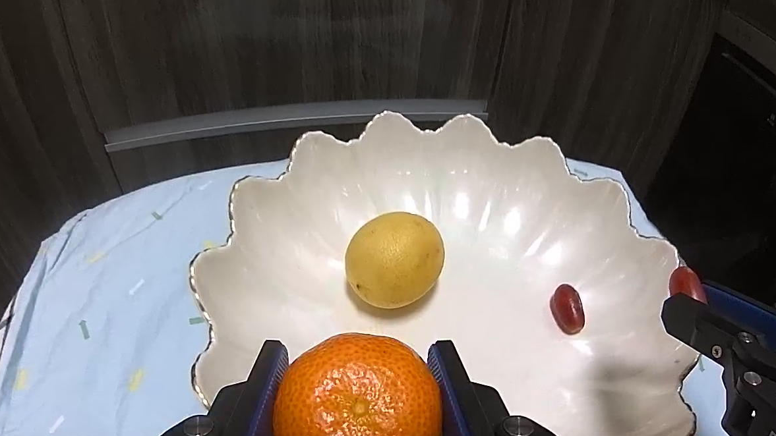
<question>Getting the lemon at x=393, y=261 to the white scalloped bowl at x=521, y=226 means moving it which way on screen, right or left?</question>
<answer>Right</answer>
<question>Is the lemon too wide to fit between gripper fingers that open to 10 cm?</question>
<answer>No</answer>
